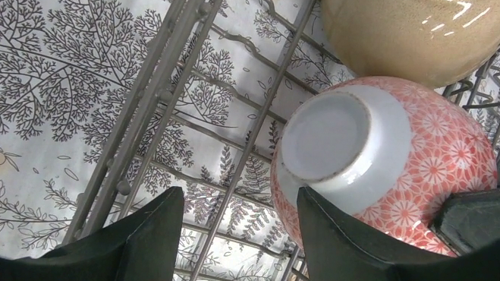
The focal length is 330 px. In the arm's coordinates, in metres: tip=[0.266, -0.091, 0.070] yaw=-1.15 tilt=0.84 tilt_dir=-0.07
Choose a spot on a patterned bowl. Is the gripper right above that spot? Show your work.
Patterned bowl: at (382, 145)
Spot straight below the gripper: (197, 164)
Offset right in the picture: about 0.054 m
Offset up in the picture: about 0.021 m
Picture right, in the arm's axes = (cos(yaw), sin(yaw)) = (cos(-1.15), sin(-1.15)) = (0.408, -0.913)
Picture up, in the arm's axes = (-sin(yaw), cos(yaw)) = (0.913, 0.408)
Move = offset right * picture right + offset up * picture up = 0.054 * (0.408, -0.913) + 0.021 * (0.913, 0.408) = (0.041, -0.041) m
Goal = tip + move = (0.266, -0.091) + (0.041, -0.041) = (0.307, -0.132) m
Length of the move = sqrt(0.041^2 + (-0.041)^2) = 0.058 m
Lined up (within 0.02 m)? 0.058 >= 0.02, so no
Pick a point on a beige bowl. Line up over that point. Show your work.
Beige bowl: at (420, 17)
Spot straight below the gripper: (197, 164)
Offset right in the picture: about 0.087 m
Offset up in the picture: about 0.081 m
Picture right, in the arm's axes = (cos(yaw), sin(yaw)) = (cos(-1.15), sin(-1.15)) = (0.408, -0.913)
Picture up, in the arm's axes = (-sin(yaw), cos(yaw)) = (0.913, 0.408)
Move = offset right * picture right + offset up * picture up = 0.087 * (0.408, -0.913) + 0.081 * (0.913, 0.408) = (0.109, -0.046) m
Goal = tip + move = (0.266, -0.091) + (0.109, -0.046) = (0.375, -0.137) m
Length of the move = sqrt(0.109^2 + (-0.046)^2) = 0.118 m
Lined up to begin with (within 0.02 m)? 0.118 >= 0.02, so no
